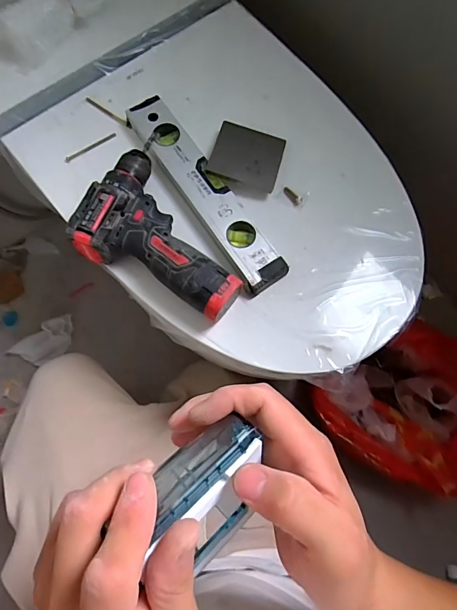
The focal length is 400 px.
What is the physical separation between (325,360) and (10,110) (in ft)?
1.676

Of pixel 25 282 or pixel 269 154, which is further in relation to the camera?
pixel 25 282

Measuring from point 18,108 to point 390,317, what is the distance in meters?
0.540

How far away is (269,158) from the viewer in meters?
0.487

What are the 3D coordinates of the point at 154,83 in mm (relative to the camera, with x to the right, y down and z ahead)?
(-101, -303, 542)

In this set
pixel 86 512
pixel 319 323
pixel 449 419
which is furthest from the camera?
pixel 449 419

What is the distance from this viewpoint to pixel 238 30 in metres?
0.565

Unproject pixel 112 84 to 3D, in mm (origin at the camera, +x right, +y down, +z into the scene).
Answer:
(-159, -300, 539)

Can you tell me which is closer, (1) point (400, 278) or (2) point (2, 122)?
(1) point (400, 278)

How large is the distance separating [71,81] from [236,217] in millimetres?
310

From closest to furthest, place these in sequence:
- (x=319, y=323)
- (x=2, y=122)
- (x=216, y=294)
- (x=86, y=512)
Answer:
(x=86, y=512)
(x=216, y=294)
(x=319, y=323)
(x=2, y=122)

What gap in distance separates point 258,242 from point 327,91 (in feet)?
0.804

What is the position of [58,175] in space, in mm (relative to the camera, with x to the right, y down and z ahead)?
(-214, -163, 498)

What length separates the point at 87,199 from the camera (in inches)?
17.10

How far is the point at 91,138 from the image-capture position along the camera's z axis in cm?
51.9

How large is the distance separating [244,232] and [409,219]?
20.5 centimetres

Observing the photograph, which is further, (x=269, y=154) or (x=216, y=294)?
(x=269, y=154)

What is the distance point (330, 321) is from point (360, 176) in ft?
0.640

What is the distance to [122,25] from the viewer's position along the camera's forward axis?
0.567m

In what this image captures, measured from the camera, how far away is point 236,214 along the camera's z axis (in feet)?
1.521

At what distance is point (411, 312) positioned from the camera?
44.5 centimetres

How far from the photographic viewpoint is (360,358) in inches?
17.27

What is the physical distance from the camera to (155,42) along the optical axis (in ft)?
1.832
